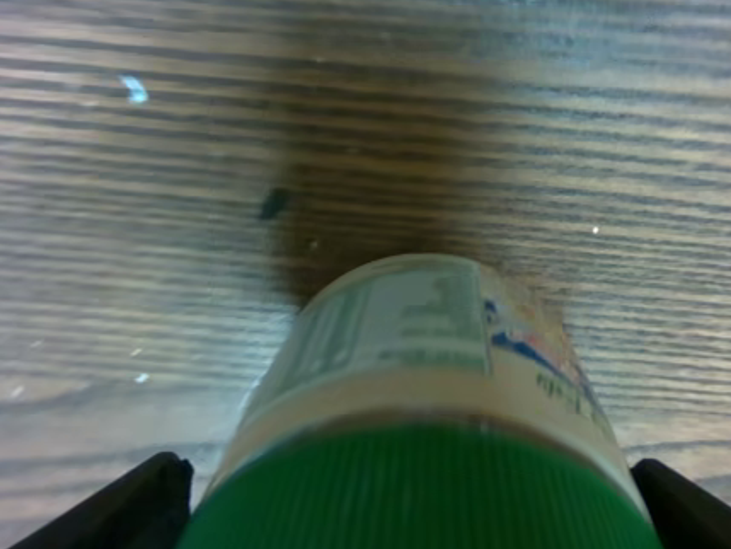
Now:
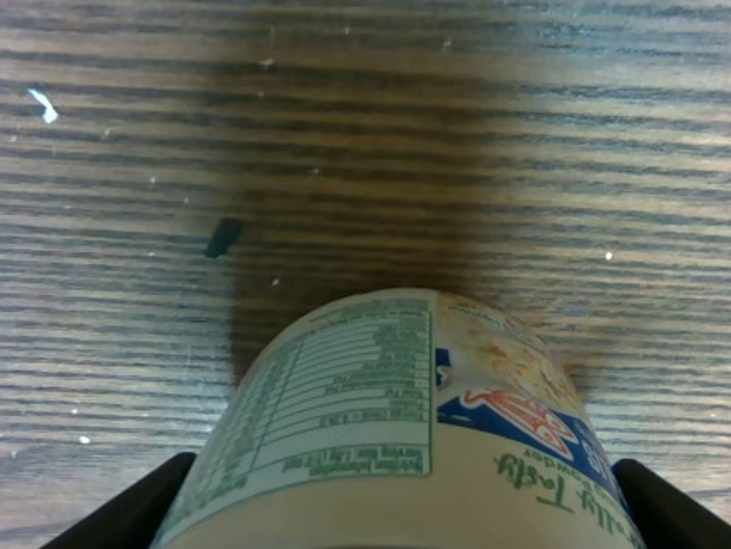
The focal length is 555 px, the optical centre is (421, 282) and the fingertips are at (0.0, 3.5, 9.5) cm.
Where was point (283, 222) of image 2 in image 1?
[324, 193]
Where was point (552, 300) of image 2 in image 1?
[547, 267]
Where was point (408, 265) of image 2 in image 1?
[426, 232]
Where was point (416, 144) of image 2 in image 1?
[437, 130]
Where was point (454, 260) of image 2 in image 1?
[464, 229]
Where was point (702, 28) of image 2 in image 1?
[675, 43]
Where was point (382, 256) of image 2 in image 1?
[405, 224]
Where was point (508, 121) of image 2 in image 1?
[514, 114]
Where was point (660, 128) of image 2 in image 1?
[639, 124]
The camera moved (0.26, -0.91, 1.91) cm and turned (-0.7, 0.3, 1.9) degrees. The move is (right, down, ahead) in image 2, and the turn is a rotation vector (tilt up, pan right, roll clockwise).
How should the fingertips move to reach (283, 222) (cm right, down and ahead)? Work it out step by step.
In image 1: (324, 193)
Lens distortion: small
Without the rotation = (324, 193) rotated by (0.7, -0.3, -1.9) degrees = (318, 189)
Disparity in x = 318 - 283 = 35 px
Pixels from centre = 318 - 421 = -103 px
Depth = (focal length * move right - pixels from centre * move ahead) / disparity = (555 * 0.26 - (-103) * 1.91) / 35 = (144.3 - (-196.73)) / 35 = 341.03 / 35 = 9.7 cm
Right of the camera = (x - centre x) * depth / focal length = (283 - 421) * 9.7 / 555 = -2.4 cm
Down from the camera = (y - centre y) * depth / focal length = (222 - 282) * 9.7 / 555 = -1.0 cm
Offset = (right, down, depth) - fingertips = (-2.4, -1.0, 9.7) - (0.0, 3.5, 9.5) = (-2.4, -4.5, 0.2) cm
Between the fingers? no
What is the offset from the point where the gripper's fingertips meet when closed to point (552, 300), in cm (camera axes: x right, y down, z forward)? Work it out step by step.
In image 1: (547, 267)
Lens distortion: small
Without the rotation = (547, 267) rotated by (0.7, -0.3, -1.9) degrees = (543, 256)
Disparity in y = 256 - 300 = -44 px
Pixels from centre = 256 - 282 = -26 px
Depth = (focal length * move down - pixels from centre * move ahead) / disparity = (555 * (-0.91) - (-26) * 1.91) / (-44) = (-505.05 - (-49.66)) / (-44) = -455.39 / (-44) = 10.3 cm
Right of the camera = (x - centre x) * depth / focal length = (552 - 421) * 10.3 / 555 = 2.4 cm
Down from the camera = (y - centre y) * depth / focal length = (300 - 282) * 10.3 / 555 = 0.3 cm
Offset = (right, down, depth) - fingertips = (2.4, 0.3, 10.3) - (0.0, 3.5, 9.5) = (2.4, -3.2, 0.8) cm
Between the fingers? no
